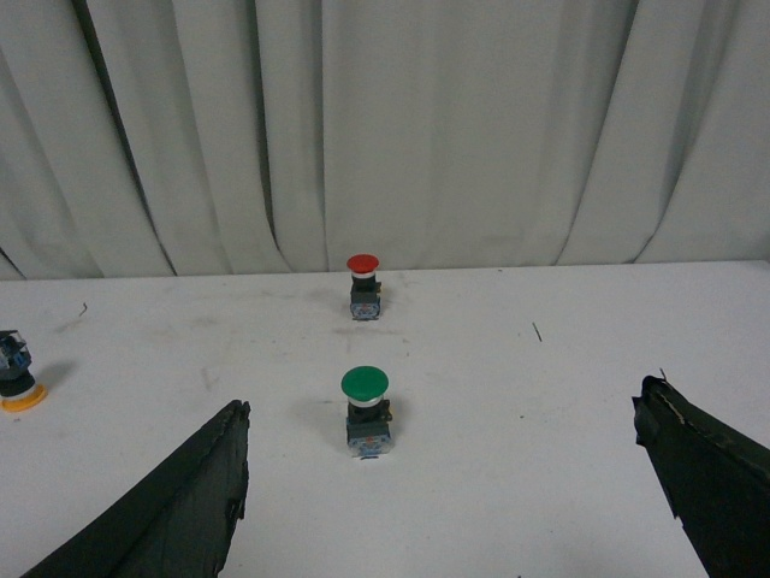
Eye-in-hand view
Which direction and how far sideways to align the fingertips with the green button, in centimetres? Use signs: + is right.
-2.6
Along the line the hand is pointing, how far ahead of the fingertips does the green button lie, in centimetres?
24.2
